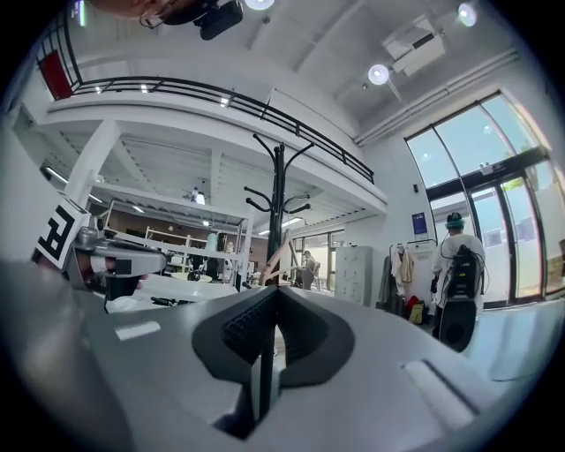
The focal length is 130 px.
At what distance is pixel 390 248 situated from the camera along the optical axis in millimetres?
2451

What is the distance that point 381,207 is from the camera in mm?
2708

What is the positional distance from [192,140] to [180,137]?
15.2 cm

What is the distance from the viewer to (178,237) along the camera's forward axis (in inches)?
191.65

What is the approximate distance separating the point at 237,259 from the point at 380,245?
10.689 ft

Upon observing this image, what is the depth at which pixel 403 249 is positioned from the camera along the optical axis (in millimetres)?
2133

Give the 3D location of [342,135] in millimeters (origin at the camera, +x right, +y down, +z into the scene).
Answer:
(1713, -2484, 3218)

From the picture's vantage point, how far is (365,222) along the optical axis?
128.90 inches

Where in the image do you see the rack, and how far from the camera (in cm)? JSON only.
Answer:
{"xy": [275, 199], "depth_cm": 53.4}

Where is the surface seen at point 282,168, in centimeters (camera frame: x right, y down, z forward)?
(0.1, -24.8, 58.1)

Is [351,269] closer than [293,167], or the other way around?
[293,167]

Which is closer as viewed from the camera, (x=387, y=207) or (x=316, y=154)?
(x=316, y=154)

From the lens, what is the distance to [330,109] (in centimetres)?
296.6

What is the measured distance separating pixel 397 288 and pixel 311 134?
139.28 inches

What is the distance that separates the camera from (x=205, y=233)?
212.36 inches

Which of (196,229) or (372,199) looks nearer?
(372,199)

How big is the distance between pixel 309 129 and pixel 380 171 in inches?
91.19

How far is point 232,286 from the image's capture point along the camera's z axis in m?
1.53
